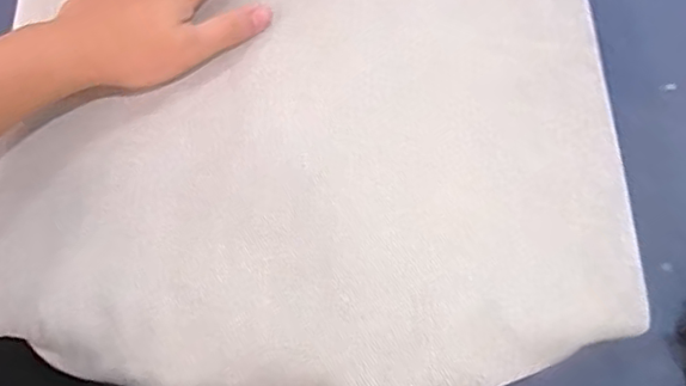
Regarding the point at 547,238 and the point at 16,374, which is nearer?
the point at 547,238

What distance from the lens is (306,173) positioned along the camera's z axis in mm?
446

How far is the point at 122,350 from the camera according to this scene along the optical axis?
0.41m

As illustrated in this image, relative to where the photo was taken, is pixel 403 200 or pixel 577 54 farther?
pixel 577 54

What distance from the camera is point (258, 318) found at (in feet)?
1.35

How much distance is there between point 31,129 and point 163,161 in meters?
0.10

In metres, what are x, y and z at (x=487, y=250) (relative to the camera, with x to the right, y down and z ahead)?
(0.089, 0.034, 0.437)

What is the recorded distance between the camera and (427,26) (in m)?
0.49

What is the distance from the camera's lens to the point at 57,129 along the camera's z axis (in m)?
0.44

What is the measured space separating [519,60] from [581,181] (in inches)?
3.68

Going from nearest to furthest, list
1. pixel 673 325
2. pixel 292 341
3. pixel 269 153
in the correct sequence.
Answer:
pixel 292 341
pixel 269 153
pixel 673 325

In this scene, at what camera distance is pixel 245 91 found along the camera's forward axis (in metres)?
0.46

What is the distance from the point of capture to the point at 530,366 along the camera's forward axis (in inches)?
17.15

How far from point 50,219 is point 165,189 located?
3.14 inches

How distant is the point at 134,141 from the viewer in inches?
17.45

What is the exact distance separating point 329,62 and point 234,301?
0.592ft

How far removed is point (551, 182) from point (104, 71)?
0.30m

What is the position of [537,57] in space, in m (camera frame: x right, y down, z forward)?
(0.137, -0.098, 0.483)

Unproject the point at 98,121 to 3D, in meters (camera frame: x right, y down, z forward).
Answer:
(-0.171, -0.050, 0.446)

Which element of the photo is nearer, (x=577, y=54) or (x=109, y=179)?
(x=109, y=179)

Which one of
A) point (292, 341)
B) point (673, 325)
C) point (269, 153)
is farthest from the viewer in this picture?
point (673, 325)

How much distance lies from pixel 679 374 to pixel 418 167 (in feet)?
0.74

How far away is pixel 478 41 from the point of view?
48.4 cm
